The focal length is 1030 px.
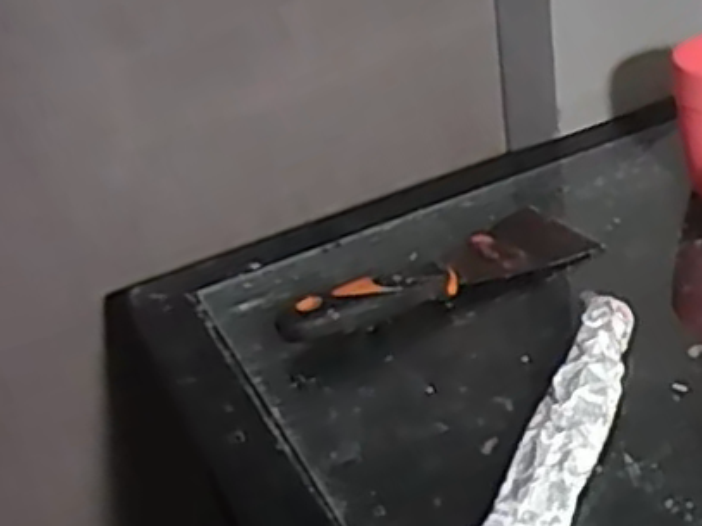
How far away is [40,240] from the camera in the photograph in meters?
0.700

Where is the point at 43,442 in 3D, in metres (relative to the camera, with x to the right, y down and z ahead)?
(-0.223, 0.132, 0.806)

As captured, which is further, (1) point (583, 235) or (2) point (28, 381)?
(2) point (28, 381)

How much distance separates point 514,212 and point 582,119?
5.35 inches

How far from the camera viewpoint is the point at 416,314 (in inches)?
24.05

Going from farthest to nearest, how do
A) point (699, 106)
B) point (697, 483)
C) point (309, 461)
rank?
1. point (699, 106)
2. point (309, 461)
3. point (697, 483)

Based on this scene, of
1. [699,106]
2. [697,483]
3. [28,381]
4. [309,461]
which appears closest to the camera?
[697,483]

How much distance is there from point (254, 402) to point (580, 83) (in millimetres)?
373

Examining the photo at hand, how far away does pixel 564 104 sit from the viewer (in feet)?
2.569

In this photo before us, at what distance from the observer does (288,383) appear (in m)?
0.593

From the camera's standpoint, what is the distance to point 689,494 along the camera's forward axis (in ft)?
1.527

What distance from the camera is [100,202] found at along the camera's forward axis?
2.307 feet

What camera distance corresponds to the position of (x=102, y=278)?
2.404 feet

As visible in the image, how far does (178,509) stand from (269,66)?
1.216ft

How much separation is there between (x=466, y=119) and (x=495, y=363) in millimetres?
298

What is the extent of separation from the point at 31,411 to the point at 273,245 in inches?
8.24

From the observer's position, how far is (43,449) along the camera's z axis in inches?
31.81

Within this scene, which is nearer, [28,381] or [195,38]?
[195,38]

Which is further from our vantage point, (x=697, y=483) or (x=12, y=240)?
(x=12, y=240)

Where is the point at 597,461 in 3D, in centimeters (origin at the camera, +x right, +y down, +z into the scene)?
(11.9, 9.6, 48.7)

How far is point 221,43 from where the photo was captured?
2.340 ft

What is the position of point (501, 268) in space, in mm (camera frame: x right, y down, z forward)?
(93, 3, 632)

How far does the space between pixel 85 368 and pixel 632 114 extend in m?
0.453
